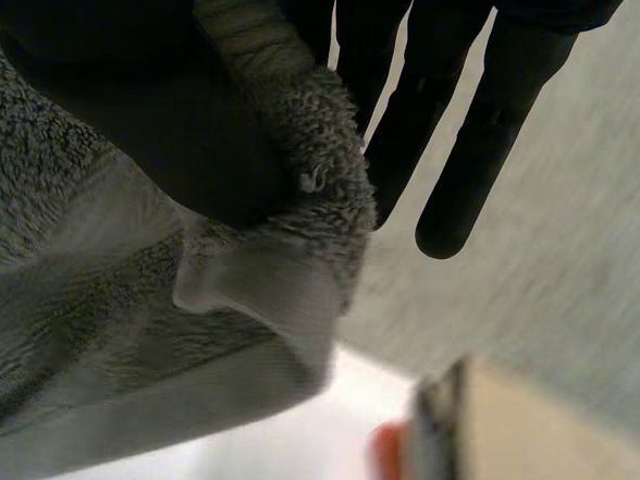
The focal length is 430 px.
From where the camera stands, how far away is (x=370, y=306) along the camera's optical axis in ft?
2.207

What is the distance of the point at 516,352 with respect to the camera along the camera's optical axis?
66.4 cm

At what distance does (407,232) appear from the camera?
0.652 metres

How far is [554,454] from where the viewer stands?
10.44 inches

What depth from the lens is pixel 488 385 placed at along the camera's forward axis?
0.298 m

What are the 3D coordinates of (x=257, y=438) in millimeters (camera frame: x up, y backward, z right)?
(-174, -372, -55)

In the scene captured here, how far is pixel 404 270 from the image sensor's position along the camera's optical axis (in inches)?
26.00

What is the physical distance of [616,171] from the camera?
61.6 cm

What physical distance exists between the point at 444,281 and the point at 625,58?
1.285 feet

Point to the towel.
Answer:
[51, 282]

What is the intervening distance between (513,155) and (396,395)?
1.248 ft

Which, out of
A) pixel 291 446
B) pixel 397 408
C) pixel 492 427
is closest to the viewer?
pixel 492 427

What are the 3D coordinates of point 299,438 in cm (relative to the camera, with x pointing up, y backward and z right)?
(-18.6, -39.9, -1.9)

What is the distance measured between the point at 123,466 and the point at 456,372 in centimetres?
24.1

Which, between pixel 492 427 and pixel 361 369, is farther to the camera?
pixel 361 369

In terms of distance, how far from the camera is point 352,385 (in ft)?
1.831

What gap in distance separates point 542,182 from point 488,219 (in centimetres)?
9.1

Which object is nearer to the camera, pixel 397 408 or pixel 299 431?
pixel 299 431
